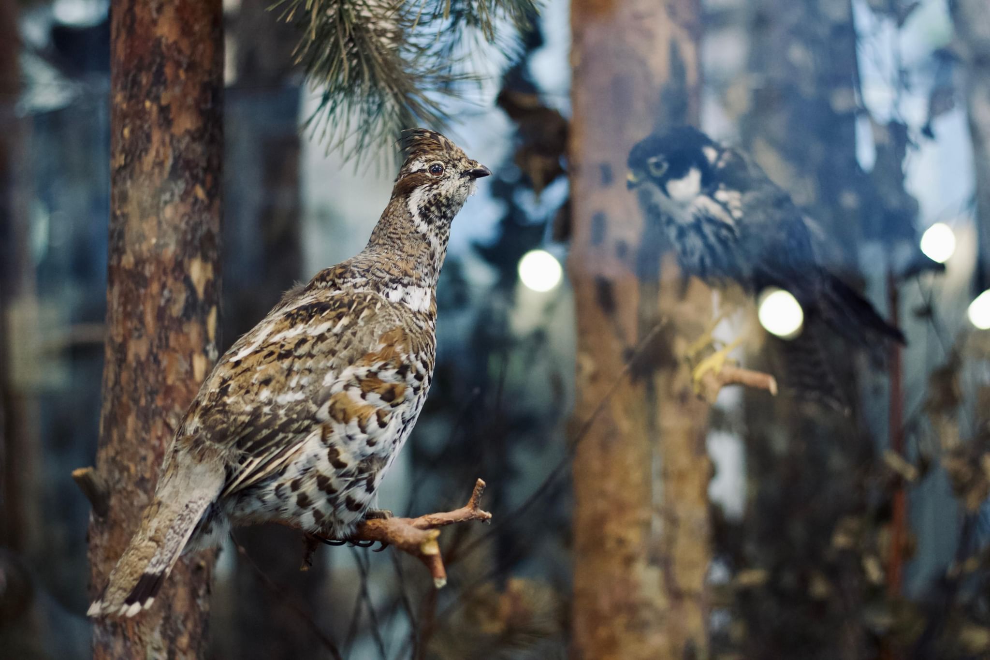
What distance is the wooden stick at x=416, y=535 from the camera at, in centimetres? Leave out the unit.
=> 55.8
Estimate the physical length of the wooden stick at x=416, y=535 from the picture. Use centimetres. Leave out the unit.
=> 12.0
